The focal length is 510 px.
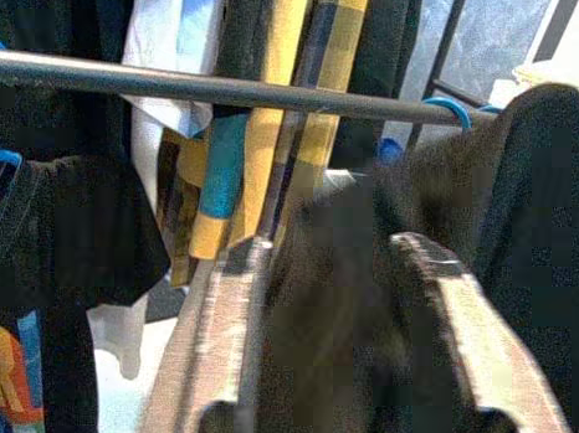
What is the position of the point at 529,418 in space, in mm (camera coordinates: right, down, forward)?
(30, 25, 64)

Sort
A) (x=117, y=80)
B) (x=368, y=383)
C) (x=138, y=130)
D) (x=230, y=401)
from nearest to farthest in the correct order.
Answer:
(x=230, y=401), (x=368, y=383), (x=117, y=80), (x=138, y=130)

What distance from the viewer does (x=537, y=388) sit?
6.8 centimetres

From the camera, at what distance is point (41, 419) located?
326mm

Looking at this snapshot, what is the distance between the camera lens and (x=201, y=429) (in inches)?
2.58

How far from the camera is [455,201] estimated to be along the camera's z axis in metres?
0.126

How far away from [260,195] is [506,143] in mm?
312

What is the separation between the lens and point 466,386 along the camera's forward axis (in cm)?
6.9

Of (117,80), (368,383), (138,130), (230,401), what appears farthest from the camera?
(138,130)

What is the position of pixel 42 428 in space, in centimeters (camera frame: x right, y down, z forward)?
(-15.6, 13.4, 33.1)

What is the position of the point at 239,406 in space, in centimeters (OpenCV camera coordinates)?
(-0.6, 2.4, 6.7)

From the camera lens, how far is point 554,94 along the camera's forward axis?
4.87 inches

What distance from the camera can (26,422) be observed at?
0.321 metres

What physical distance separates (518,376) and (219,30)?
35.7 cm

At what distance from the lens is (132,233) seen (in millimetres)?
444

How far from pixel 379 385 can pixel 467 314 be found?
0.106ft

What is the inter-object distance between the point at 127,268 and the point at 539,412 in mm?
428

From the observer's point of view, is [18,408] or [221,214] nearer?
[18,408]

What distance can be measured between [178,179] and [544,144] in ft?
1.352

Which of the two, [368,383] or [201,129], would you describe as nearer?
[368,383]

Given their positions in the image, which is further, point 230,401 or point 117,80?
point 117,80

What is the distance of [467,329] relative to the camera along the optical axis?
7.5cm
